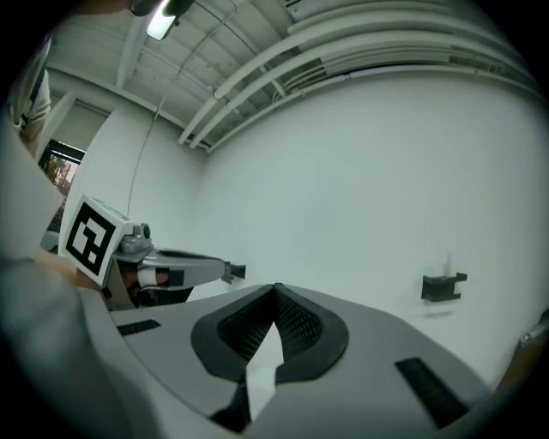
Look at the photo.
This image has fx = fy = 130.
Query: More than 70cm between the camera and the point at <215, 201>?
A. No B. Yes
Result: B. Yes
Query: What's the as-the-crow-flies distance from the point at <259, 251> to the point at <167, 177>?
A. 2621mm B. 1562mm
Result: B. 1562mm
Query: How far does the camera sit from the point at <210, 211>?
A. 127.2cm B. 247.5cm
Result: A. 127.2cm
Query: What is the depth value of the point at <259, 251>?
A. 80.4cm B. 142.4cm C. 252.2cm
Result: A. 80.4cm
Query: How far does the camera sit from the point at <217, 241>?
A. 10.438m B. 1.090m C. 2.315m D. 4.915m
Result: B. 1.090m
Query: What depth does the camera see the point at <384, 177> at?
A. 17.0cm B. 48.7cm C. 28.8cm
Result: B. 48.7cm
